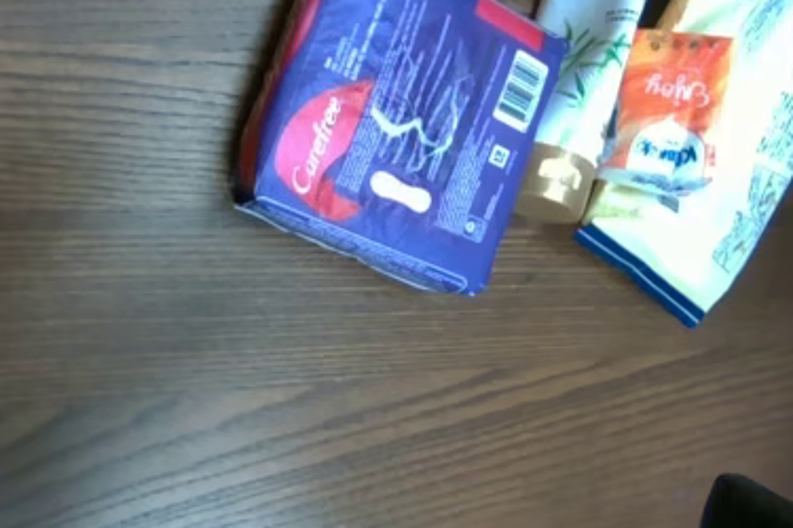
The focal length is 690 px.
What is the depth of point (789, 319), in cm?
45.2
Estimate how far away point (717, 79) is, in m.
0.32
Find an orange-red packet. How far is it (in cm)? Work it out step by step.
Pixel: (665, 155)
Edge pixels: (653, 192), (693, 34)
Size in pixels = √((693 - 653)² + (192 - 34)²) = 163 px
Physical size ≈ 7.8 cm
Depth = focal length × physical size / size in pixels = 690 × 7.8 / 163 = 33.0 cm
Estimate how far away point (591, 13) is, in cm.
33.6
